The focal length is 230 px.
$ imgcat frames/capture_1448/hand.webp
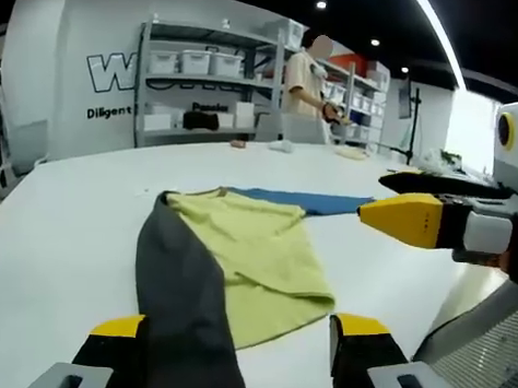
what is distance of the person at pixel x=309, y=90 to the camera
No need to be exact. 5 feet.
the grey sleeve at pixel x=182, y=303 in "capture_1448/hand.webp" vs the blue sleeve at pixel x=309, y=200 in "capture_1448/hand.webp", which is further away The blue sleeve.
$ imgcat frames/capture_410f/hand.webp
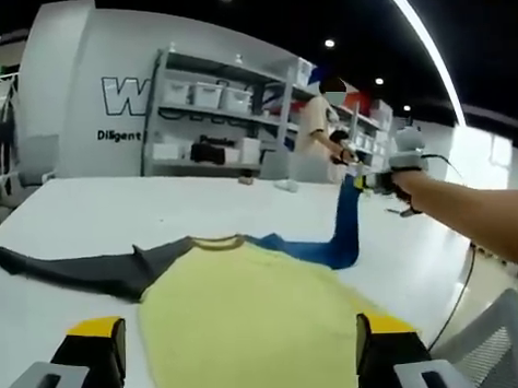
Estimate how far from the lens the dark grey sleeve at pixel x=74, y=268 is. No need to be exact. 1 foot.
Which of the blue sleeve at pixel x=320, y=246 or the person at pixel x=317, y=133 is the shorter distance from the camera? The blue sleeve.
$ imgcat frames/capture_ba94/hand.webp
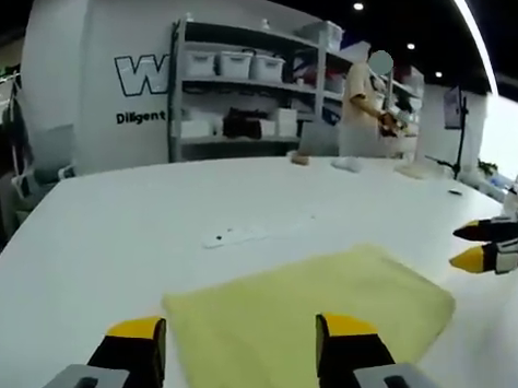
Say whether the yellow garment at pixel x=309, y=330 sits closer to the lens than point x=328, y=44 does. Yes.
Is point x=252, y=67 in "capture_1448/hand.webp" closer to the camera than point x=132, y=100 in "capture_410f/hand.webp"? No.
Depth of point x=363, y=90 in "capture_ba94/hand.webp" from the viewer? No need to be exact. 4 feet.
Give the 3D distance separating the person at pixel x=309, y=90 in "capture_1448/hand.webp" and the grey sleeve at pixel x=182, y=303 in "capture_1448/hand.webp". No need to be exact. 6 feet.
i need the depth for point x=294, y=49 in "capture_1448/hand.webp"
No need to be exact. 8 feet.
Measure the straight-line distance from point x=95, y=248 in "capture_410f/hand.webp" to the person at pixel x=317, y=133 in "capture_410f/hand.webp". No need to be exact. 5 feet.
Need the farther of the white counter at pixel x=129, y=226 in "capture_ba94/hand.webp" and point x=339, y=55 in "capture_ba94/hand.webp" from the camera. Point x=339, y=55 in "capture_ba94/hand.webp".
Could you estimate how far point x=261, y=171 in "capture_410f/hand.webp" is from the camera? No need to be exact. 9 feet.
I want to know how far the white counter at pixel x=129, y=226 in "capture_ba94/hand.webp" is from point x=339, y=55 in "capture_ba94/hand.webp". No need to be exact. 9 feet.
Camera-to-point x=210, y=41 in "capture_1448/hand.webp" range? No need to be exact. 8 feet.
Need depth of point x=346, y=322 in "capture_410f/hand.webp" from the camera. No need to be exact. 1 foot.
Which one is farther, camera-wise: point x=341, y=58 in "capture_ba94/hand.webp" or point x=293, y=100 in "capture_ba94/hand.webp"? Point x=293, y=100 in "capture_ba94/hand.webp".
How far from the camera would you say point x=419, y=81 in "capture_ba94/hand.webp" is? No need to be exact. 12 feet.
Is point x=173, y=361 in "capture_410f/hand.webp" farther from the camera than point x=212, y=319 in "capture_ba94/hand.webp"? No.
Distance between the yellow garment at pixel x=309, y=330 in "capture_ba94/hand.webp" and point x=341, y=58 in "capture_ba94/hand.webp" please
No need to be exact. 10 feet.
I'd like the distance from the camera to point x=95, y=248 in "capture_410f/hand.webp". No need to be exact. 1 foot.
